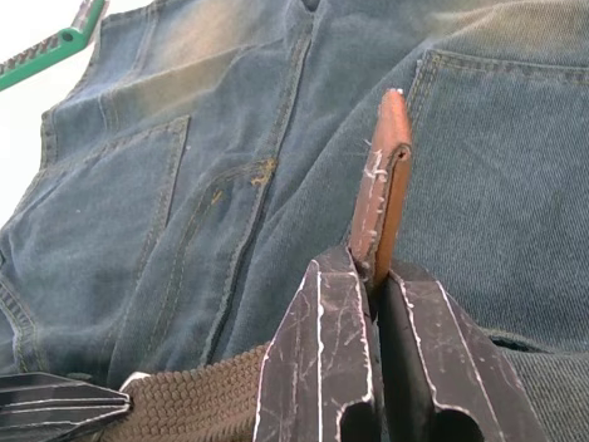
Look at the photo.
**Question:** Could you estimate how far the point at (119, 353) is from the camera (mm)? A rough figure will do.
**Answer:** 248 millimetres.

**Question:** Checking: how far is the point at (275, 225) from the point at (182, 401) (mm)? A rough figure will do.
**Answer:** 90 millimetres.

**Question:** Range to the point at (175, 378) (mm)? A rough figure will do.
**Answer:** 199 millimetres.

